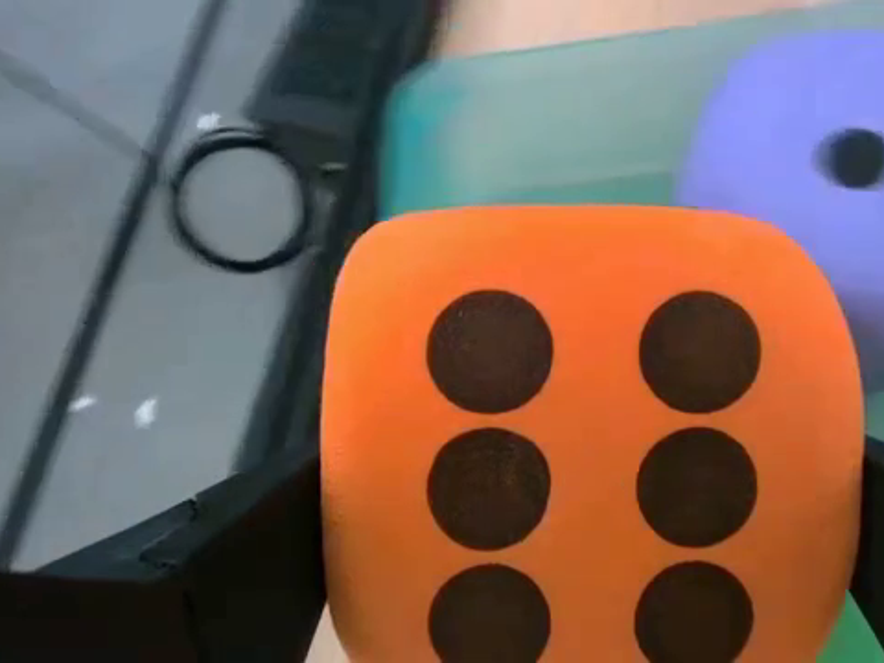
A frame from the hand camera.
For a person standing where the camera is and facing the same way, which hand, left or right, is farther from the orange die seen at (592, 415)?
(A) right
(B) left
(B) left
If I want a cropped picture showing the orange die seen at (592, 415) without the purple die seen at (813, 122), should I cut from the left or right side?
(A) right
(B) left
(A) right
Suppose you tipped the photo onto its side so its top edge faced right. Which of the orange die seen at (592, 415) or the purple die seen at (813, 122) would sit nearer the left edge?
(A) the purple die
(B) the orange die
(B) the orange die
Of the statements the orange die seen at (592, 415) is nearer or the purple die seen at (813, 122) is nearer, regarding closeness to the lens, which one is an error?
(A) the purple die is nearer
(B) the orange die is nearer
(A) the purple die is nearer
If this image were spun half a turn, would the gripper appear left of the purple die seen at (813, 122)?
(A) yes
(B) no
(B) no
